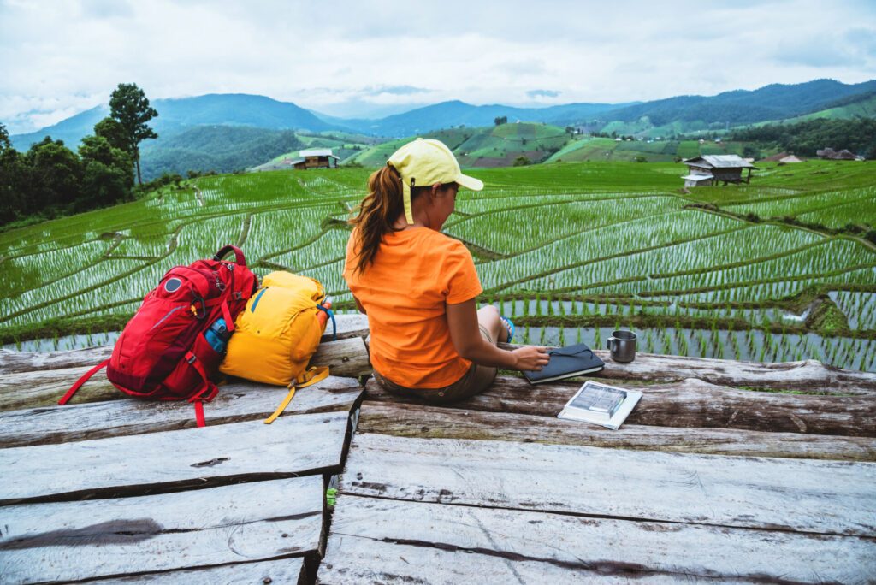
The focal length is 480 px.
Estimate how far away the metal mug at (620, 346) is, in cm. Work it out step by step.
Edges: (622, 329), (622, 363)
Real span ≈ 19.9 cm
Span in pixels = 363 - 329 = 34 px
Distance from the camera = focal length × real span / span in pixels = 480 × 19.9 / 34 = 280.9 cm
